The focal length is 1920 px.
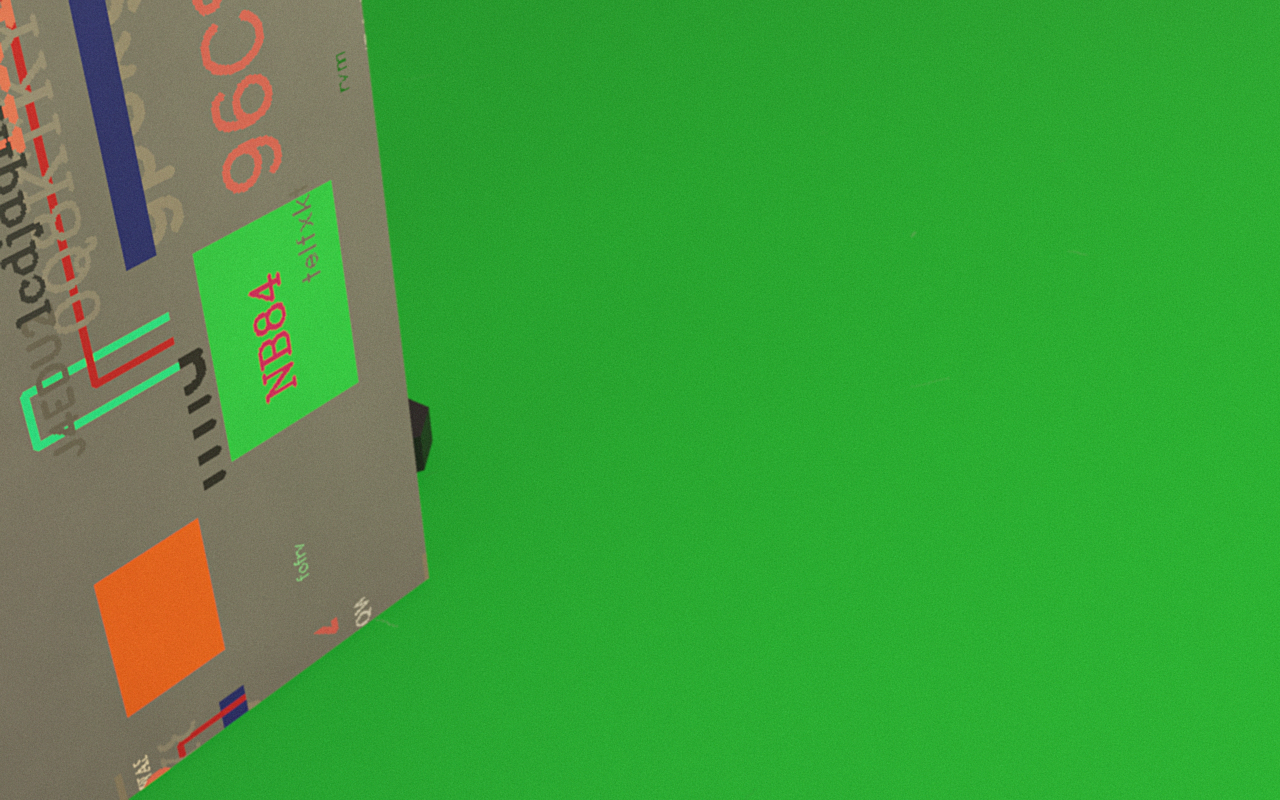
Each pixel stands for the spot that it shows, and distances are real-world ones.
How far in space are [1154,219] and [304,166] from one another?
27.4cm

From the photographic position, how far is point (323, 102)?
333mm

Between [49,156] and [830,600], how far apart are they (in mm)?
188

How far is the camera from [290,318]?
1.139 ft

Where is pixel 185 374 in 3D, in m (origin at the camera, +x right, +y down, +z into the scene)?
(-0.079, -0.004, 0.332)

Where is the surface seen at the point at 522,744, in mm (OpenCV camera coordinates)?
(-23, 67, 371)

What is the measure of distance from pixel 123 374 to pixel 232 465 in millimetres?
35

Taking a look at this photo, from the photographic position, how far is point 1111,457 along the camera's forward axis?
43.9cm

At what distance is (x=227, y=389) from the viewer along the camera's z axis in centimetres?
34.1

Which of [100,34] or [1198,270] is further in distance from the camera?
[1198,270]

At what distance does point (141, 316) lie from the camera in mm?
319

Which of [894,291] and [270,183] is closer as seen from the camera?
[270,183]

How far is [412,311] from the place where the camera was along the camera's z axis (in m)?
0.495

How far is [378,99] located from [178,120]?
0.286 metres

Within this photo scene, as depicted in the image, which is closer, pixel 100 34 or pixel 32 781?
pixel 100 34

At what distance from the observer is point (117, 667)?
0.345 metres

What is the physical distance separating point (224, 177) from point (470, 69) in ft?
0.961

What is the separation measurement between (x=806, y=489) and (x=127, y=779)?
16.1 centimetres

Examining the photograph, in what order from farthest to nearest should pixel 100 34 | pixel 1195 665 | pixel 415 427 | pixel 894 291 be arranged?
1. pixel 894 291
2. pixel 415 427
3. pixel 1195 665
4. pixel 100 34

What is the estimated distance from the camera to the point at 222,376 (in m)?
0.339

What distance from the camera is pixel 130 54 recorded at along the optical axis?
29.7cm

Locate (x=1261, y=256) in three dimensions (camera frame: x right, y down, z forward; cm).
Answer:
(16.4, -3.8, 50.7)

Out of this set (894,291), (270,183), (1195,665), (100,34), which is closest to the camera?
(100,34)
